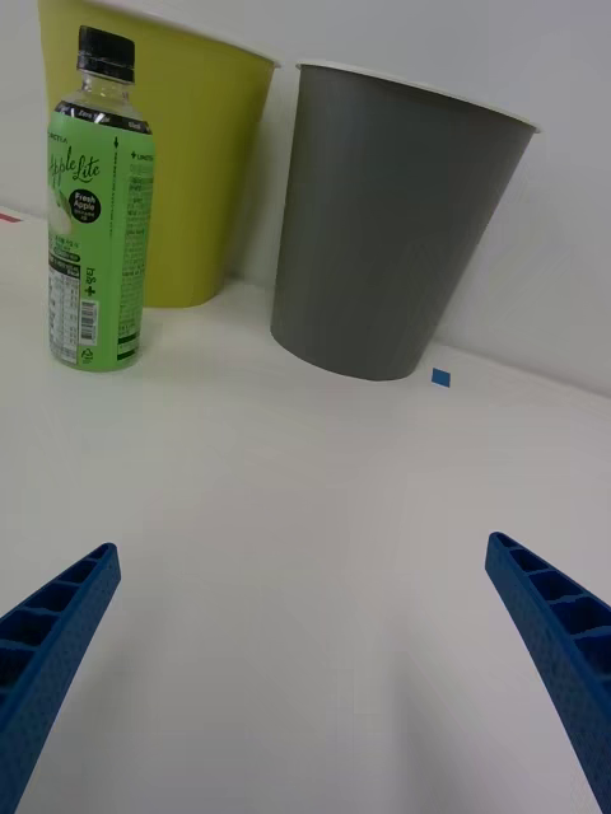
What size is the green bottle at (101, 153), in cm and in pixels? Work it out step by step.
Physical span ≈ 20.3 cm
Edge pixels: (101, 31), (101, 370)
Span in the image = 370 − 31 = 339 px
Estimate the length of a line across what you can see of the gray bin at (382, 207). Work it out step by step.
Physical span ≈ 22.7 cm
Edge pixels: (340, 373), (422, 87)
Span in the image = √((422 − 340)² + (373 − 87)²) = 298 px
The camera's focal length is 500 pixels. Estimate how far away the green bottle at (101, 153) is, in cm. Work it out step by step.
Depth = focal length × physical span / span in the image = 500 × 20.3 / 339 = 29.9 cm
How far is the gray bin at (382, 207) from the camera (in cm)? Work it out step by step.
Depth = focal length × physical span / span in the image = 500 × 22.7 / 298 = 38.1 cm
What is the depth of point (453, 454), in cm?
38.5
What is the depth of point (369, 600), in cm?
24.5
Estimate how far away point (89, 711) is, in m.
0.174
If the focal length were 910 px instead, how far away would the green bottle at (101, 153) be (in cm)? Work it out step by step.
Depth = focal length × physical span / span in the image = 910 × 20.3 / 339 = 54.5 cm
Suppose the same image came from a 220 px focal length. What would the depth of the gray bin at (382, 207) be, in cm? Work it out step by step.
Depth = focal length × physical span / span in the image = 220 × 22.7 / 298 = 16.8 cm
